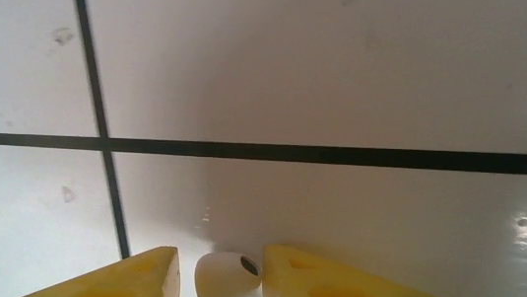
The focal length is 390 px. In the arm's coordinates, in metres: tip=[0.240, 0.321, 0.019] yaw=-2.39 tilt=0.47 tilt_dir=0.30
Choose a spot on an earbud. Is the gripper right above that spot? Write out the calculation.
Earbud: at (227, 275)
Spot straight below the gripper: (224, 260)
Error right in the image ≈ 0.001 m
Error up in the image ≈ -0.004 m
Image right, in the arm's axes = (cos(yaw), sin(yaw)) = (cos(-2.39), sin(-2.39)) = (-0.731, -0.683)
Image up, in the arm's axes = (-sin(yaw), cos(yaw)) = (0.683, -0.731)
Move = error right × image right + error up × image up = 0.001 × (-0.731, -0.683) + (-0.004) × (0.683, -0.731) = (-0.003, 0.002) m
Goal = tip + move = (0.240, 0.321) + (-0.003, 0.002) = (0.237, 0.323) m
Distance to move = √((-0.003)² + 0.002²) = 0.004 m
Lined up (within 0.02 m)? 0.004 < 0.02, so yes
